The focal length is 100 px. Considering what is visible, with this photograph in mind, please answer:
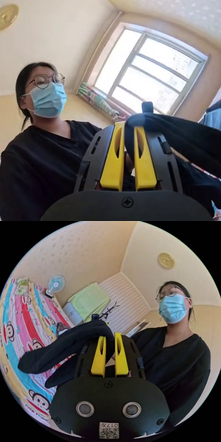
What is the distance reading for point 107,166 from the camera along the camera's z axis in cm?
6.5

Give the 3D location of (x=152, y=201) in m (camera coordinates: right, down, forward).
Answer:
(0.020, 0.046, 0.034)

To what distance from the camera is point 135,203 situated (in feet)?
0.12

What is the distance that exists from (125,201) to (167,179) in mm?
31

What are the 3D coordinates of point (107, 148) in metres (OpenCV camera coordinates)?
(-0.003, 0.031, 0.081)

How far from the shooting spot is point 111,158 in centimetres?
7.1

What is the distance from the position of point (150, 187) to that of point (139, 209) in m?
0.02

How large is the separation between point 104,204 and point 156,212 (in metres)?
0.03

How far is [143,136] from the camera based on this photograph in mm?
88

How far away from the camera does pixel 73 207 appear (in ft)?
0.12

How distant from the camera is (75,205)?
0.04 meters

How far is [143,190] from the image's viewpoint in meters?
0.05

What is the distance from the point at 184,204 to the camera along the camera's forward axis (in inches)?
1.05

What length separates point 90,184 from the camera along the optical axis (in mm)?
54

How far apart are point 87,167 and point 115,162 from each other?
0.071 ft

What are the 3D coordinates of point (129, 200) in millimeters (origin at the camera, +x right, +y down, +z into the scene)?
(8, 47, 38)

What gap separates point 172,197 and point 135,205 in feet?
0.07
